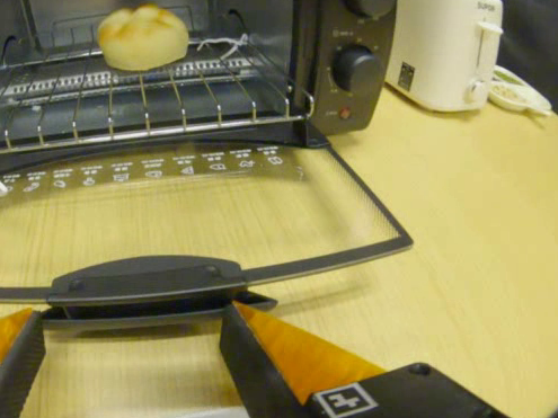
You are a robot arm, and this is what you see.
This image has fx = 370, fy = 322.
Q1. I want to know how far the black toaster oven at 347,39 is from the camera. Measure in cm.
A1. 21.3 cm

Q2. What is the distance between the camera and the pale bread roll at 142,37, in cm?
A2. 20.0 cm

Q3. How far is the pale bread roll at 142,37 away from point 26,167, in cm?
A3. 12.4 cm

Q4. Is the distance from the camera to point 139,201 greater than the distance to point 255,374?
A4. Yes

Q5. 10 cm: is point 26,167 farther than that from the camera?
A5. Yes

